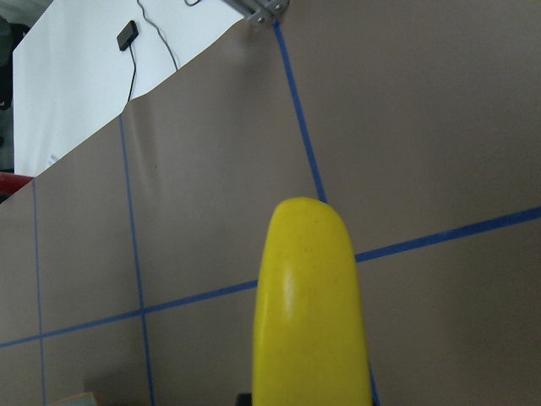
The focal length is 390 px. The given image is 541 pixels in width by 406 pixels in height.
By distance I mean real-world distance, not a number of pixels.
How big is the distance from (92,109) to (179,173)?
0.579m

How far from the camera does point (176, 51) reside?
877mm

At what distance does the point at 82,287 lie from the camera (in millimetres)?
821

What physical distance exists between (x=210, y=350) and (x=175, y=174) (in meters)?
0.292

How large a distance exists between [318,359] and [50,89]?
141.4 centimetres

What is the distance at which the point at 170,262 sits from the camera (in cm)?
65.8

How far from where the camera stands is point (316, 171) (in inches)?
19.74

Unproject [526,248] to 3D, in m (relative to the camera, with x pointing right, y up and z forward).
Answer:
(0.236, -0.043, 0.358)

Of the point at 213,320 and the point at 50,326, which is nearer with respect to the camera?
the point at 213,320

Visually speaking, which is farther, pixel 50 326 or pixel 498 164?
pixel 50 326

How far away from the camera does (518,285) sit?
0.359 m

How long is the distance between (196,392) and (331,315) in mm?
548

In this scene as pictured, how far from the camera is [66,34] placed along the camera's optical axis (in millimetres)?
1224

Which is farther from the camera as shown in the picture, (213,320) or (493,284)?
(213,320)

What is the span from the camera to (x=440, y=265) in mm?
402

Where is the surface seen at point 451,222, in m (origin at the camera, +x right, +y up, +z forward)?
(0.185, -0.021, 0.399)

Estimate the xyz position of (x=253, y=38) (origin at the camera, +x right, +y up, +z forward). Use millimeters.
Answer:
(-26, 246, 589)

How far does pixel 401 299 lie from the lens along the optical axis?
422 mm

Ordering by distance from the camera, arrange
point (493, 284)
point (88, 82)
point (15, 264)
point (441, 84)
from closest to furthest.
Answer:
point (493, 284)
point (441, 84)
point (15, 264)
point (88, 82)

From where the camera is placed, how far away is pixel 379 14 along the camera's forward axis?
18.43 inches

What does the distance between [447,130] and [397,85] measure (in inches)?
3.14

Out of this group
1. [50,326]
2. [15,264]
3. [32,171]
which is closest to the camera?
[50,326]

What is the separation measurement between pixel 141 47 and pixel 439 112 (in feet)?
2.606
